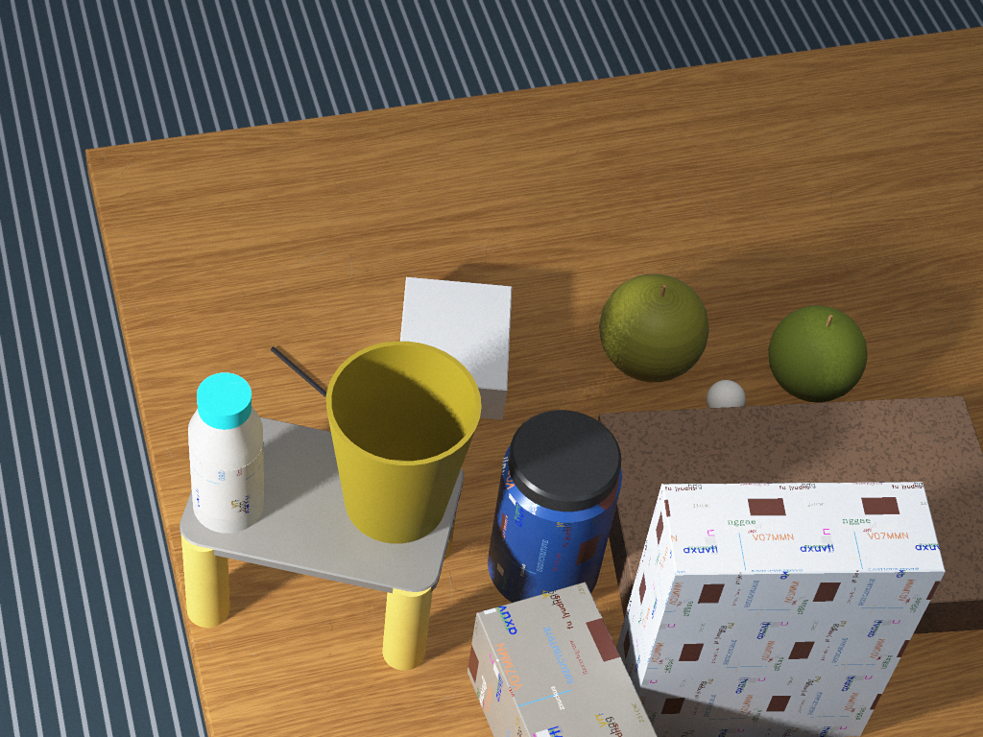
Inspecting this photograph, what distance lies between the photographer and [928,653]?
4.032 feet

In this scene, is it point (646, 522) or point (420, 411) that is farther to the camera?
point (646, 522)

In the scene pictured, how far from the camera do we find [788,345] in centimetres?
131.0

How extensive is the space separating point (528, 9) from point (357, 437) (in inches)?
65.21

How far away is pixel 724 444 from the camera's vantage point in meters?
1.267

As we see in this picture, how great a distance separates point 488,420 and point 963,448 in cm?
32.1

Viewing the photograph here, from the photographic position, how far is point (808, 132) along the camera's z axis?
1.513m

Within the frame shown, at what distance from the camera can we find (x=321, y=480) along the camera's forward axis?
116.2 centimetres

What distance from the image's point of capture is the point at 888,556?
1036 millimetres

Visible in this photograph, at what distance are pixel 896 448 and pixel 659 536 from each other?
0.284 meters

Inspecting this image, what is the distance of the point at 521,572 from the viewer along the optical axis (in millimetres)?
1186

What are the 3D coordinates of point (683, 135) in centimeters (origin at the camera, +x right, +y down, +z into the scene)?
(15.1, -18.2, 149.9)

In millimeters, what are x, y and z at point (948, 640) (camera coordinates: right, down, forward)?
(296, 176, 1236)

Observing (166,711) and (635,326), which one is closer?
(635,326)

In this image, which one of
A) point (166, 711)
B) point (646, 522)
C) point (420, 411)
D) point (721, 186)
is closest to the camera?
point (420, 411)

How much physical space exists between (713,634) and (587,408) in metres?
0.288

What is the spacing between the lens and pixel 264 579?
1.220 meters
